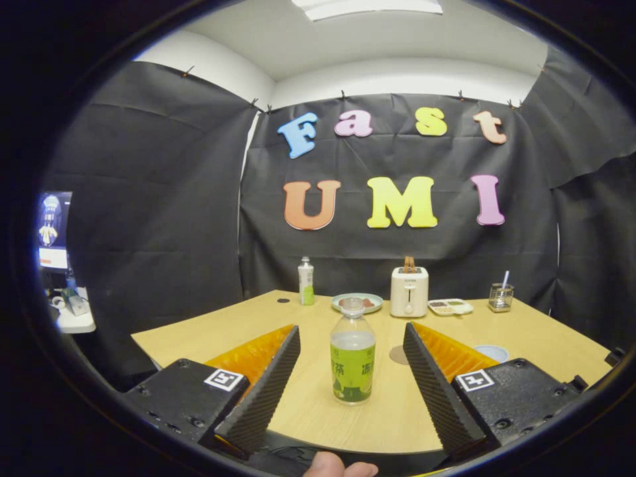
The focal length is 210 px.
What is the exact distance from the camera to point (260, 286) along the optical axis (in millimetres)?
1104

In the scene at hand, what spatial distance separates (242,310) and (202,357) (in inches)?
14.19

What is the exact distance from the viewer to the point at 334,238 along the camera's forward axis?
1.026 metres

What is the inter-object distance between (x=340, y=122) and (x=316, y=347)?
123.7cm

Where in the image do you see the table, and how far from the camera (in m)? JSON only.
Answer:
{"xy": [244, 318], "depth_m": 0.591}

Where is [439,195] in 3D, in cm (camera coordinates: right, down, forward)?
(57.4, -24.3, 88.8)

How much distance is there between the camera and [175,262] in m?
0.807

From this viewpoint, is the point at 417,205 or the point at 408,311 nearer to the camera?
the point at 408,311

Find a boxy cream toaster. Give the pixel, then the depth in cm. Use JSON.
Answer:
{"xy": [409, 291], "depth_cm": 60.1}

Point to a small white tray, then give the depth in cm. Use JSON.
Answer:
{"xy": [450, 306], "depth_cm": 60.7}

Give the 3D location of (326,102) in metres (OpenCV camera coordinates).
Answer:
(0.007, -1.021, 1.122)

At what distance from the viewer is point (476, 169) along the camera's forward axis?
818 mm

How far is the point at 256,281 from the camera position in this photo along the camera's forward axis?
1109 mm

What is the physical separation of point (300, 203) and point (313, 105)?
81.2 cm

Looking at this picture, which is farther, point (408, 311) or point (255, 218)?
point (255, 218)

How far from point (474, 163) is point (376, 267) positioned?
81.4 centimetres

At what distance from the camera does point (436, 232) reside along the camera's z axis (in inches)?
34.43

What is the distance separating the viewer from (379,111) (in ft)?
3.292

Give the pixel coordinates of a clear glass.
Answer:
[501, 297]

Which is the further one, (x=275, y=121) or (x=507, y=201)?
(x=275, y=121)

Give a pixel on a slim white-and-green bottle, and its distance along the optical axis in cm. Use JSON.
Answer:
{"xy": [306, 281], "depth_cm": 78.4}

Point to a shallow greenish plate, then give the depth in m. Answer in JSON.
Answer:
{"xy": [357, 302], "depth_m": 0.238}

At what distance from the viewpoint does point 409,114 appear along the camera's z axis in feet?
3.089
